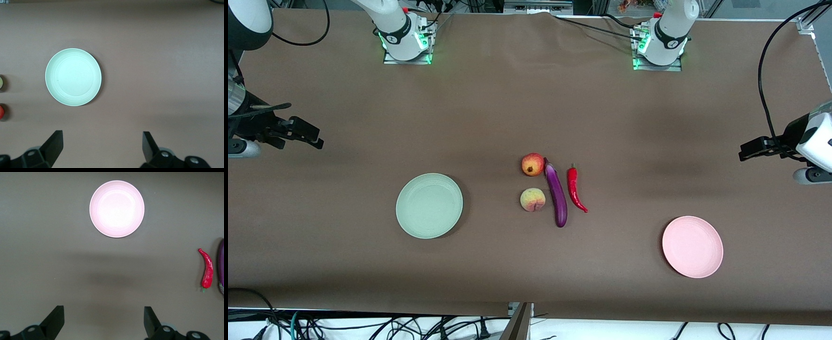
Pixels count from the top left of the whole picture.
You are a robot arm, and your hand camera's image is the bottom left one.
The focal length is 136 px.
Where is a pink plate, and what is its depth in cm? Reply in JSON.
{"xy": [117, 208], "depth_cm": 50.1}
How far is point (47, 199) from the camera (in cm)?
50.5
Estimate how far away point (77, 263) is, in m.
0.547
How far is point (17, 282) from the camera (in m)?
0.568
